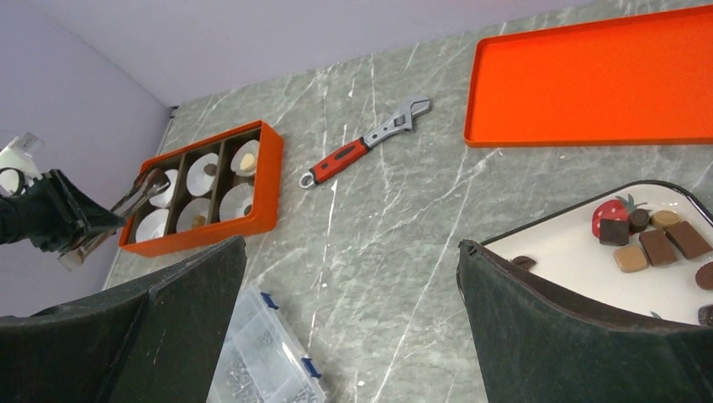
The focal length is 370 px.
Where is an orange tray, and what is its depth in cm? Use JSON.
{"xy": [602, 83], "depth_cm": 49.1}
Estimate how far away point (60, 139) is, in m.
0.736
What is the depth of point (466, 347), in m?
0.424
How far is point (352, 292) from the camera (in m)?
0.511
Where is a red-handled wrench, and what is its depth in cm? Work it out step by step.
Location: (414, 107)
Opposite edges: (310, 187), (429, 99)
Span in pixels = √((429 − 310)² + (187 − 99)²) = 148 px
Real span ≈ 24.3 cm
Distance from the camera = focal length × real span ÷ span in pixels = 370 × 24.3 ÷ 148 = 60.8 cm
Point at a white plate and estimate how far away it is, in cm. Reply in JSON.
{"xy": [659, 290], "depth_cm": 37.0}
